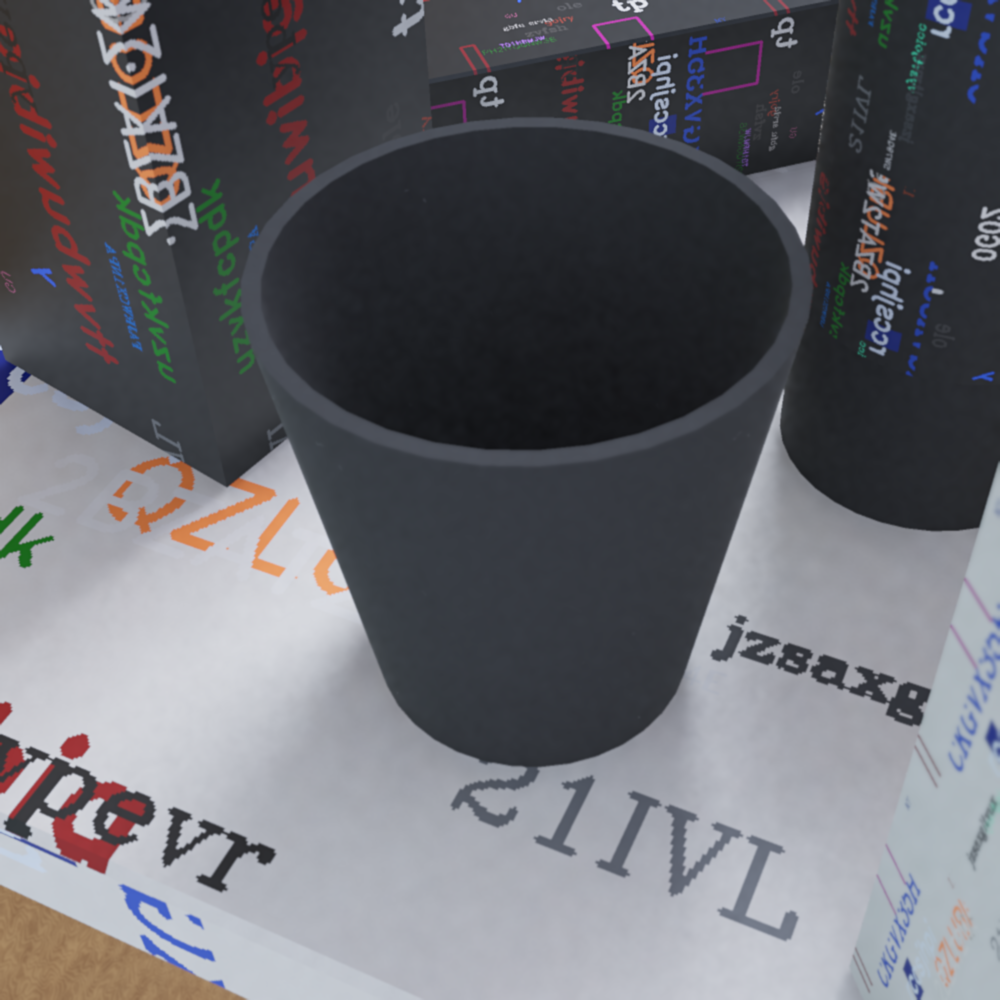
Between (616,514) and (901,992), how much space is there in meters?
0.08

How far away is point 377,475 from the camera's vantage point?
20.2 centimetres

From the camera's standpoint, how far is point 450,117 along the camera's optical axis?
0.35 metres

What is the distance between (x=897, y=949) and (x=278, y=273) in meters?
0.14

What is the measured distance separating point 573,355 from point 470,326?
0.067 feet

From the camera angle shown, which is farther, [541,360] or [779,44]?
[779,44]

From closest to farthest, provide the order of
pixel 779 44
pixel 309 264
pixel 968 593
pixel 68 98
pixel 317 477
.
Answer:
1. pixel 968 593
2. pixel 317 477
3. pixel 309 264
4. pixel 68 98
5. pixel 779 44

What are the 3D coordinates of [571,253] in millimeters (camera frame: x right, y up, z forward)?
(13, 44, 263)

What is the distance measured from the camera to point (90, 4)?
24.0cm

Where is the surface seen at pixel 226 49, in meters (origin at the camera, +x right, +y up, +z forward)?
(-0.049, 0.080, 0.260)

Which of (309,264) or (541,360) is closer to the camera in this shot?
(309,264)

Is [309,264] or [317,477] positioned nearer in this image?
[317,477]

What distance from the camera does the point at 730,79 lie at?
14.56 inches

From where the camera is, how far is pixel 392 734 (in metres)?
0.27

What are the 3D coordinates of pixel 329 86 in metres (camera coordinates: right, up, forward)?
(-0.034, 0.081, 0.287)

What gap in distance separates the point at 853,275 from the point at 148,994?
696mm

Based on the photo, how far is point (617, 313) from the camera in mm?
266

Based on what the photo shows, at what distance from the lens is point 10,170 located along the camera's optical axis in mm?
290

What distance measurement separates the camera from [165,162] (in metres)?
0.26

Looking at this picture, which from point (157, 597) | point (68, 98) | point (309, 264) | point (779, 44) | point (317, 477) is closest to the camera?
point (317, 477)

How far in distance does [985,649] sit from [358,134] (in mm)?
184

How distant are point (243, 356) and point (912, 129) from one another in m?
0.14

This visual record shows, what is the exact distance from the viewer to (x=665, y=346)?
26.3 centimetres
